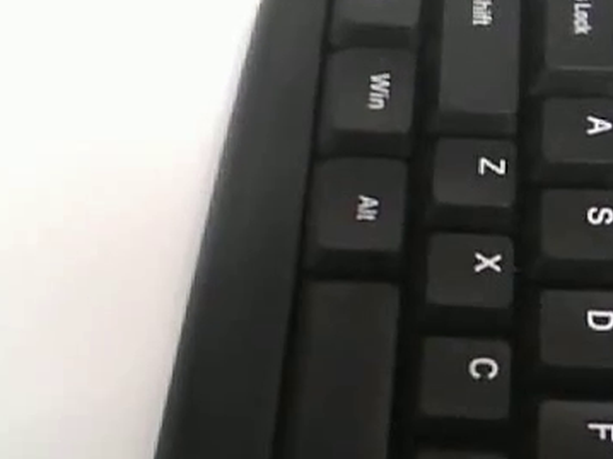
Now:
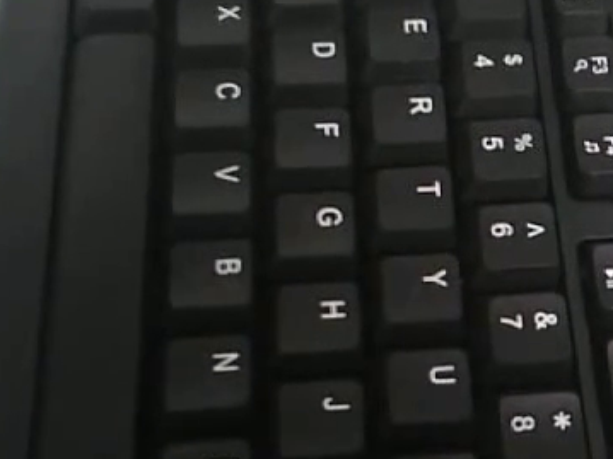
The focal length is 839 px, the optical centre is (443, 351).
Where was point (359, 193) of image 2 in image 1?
out of view
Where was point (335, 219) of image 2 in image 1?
out of view
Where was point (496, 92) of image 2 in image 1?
out of view
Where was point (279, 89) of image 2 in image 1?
[544, 370]
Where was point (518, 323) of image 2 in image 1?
out of view
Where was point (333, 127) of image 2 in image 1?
[610, 427]
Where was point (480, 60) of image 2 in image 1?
out of view
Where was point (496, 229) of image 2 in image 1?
out of view
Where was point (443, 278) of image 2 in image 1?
out of view
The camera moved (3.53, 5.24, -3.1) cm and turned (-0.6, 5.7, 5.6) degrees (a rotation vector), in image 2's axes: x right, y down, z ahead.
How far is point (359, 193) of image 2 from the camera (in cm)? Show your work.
Same point in image 1: out of view, so can't triangulate
Estimated depth ≈ 16.2 cm
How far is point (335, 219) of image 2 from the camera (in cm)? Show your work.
Same point in image 1: out of view, so can't triangulate
Estimated depth ≈ 15.8 cm
